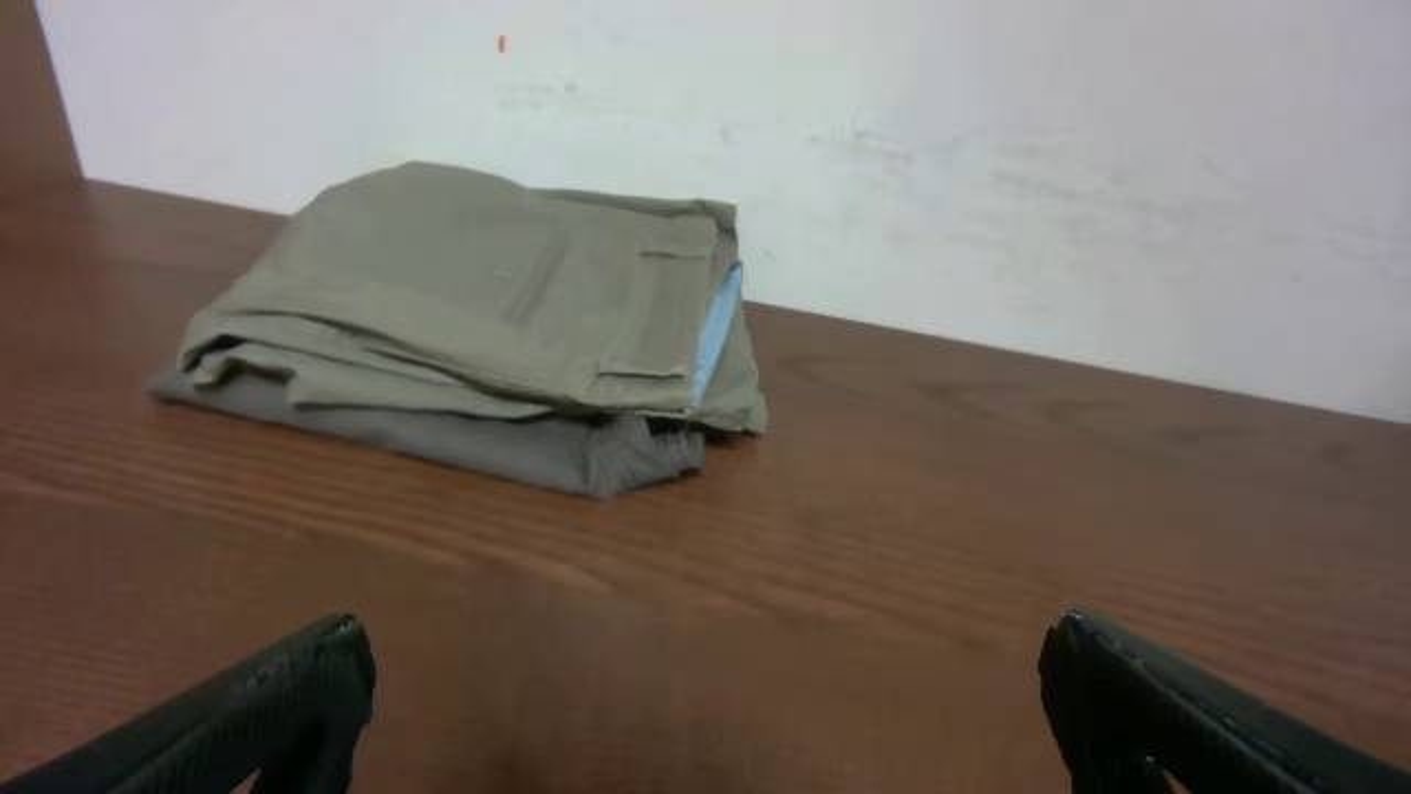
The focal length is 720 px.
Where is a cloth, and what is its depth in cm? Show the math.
Position in the image: (576, 455)
Edges: (227, 413), (698, 465)
Size in pixels = sqrt((698 - 227)^2 + (465 - 413)^2) = 474 px
True size ≈ 25.1 cm
Distance = focal length * true size / size in pixels = 720 * 25.1 / 474 = 38.1 cm
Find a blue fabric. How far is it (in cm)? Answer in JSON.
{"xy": [722, 309], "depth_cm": 47.7}
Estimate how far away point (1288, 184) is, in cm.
54.3
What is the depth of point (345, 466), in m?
0.359
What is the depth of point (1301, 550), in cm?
44.4
